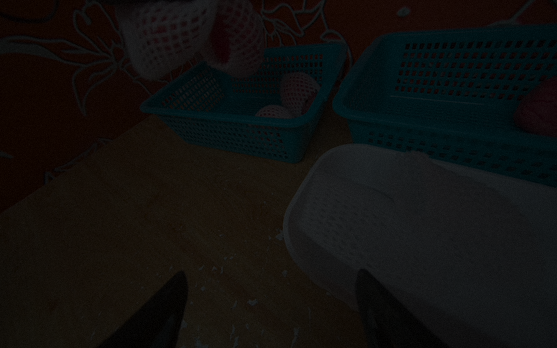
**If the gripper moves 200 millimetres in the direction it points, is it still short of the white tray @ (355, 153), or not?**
No

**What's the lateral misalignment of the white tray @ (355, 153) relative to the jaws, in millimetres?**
104 millimetres right, more or less.

